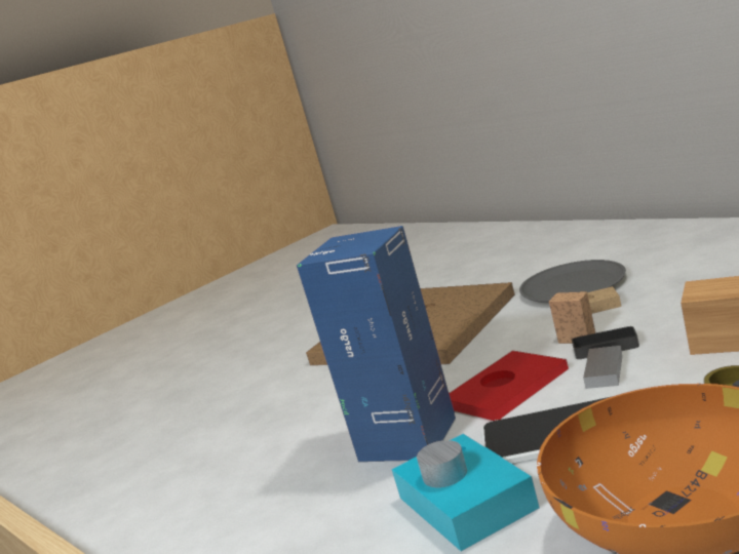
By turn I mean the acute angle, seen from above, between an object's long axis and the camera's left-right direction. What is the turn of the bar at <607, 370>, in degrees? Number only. 71
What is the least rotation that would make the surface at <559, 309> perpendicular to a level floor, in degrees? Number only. 0
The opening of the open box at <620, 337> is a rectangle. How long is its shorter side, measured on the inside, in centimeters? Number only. 3
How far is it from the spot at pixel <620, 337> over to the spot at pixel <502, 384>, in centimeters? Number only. 15
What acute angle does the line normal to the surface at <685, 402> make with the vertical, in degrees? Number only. 78
